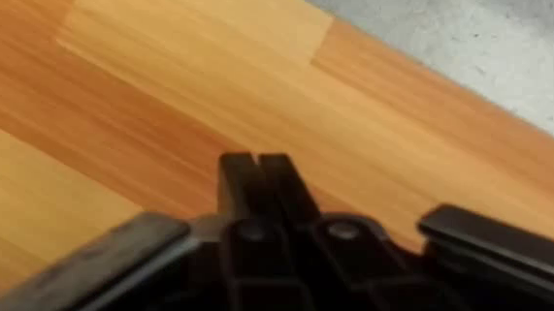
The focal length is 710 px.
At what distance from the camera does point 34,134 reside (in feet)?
0.694

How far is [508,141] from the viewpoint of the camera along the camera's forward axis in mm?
230

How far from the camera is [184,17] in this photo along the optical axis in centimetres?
21.1

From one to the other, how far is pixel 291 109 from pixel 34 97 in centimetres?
7.9

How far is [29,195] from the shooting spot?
8.44 inches

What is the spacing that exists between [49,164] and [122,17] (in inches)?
2.00

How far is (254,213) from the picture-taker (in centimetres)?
14.0

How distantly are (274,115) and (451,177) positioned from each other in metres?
0.057

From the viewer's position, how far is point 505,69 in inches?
32.47

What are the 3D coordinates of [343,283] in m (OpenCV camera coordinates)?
(0.010, 0.020, 0.116)

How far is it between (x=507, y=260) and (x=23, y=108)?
146 mm

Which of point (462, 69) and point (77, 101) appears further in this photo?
point (462, 69)

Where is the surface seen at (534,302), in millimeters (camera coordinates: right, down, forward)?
(38, 22, 118)

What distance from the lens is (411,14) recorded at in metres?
0.807

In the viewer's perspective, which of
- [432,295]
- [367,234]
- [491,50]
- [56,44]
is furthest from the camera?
[491,50]

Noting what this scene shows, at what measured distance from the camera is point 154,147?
21.7cm

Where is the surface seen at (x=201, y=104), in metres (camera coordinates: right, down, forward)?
(-0.023, -0.016, 0.216)

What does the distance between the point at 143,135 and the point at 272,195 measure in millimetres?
80

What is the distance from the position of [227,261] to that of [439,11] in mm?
733

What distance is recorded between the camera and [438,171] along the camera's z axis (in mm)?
228

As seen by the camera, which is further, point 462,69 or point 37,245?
point 462,69

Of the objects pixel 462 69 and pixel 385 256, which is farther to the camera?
pixel 462 69

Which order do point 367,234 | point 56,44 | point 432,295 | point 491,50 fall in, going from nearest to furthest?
1. point 432,295
2. point 367,234
3. point 56,44
4. point 491,50
